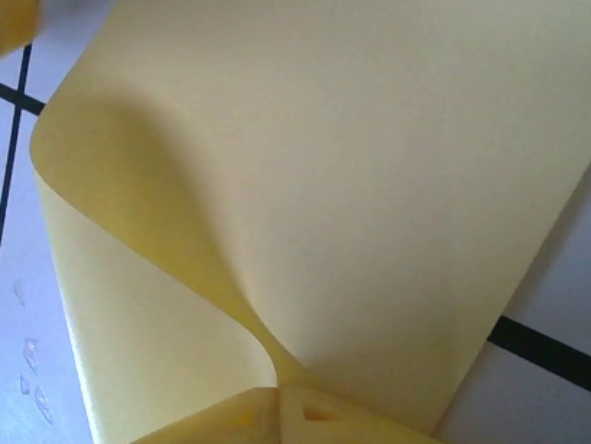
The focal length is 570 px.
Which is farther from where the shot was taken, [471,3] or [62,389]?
[62,389]

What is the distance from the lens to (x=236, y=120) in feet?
0.336

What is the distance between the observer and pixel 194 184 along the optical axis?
108 mm

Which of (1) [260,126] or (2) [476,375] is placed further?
(1) [260,126]

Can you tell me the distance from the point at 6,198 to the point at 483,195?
0.436 ft

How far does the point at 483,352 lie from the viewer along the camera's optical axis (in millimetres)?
77

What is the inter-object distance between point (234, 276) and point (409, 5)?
0.054 meters

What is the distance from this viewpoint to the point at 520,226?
7.4 centimetres

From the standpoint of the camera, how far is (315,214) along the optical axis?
9.3cm

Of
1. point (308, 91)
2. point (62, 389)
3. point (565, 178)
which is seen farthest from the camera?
point (62, 389)

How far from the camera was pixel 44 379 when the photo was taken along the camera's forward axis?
0.482 ft

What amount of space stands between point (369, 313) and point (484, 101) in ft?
0.114

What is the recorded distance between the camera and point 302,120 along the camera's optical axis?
0.094 m

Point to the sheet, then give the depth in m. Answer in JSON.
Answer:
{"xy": [382, 116], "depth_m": 0.085}

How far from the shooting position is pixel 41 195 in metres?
0.143

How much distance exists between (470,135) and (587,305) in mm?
26

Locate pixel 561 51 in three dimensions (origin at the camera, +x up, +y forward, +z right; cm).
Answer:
(2.1, 7.0, 3.2)

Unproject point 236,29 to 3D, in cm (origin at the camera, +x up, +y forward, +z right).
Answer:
(3.5, 10.2, -1.1)
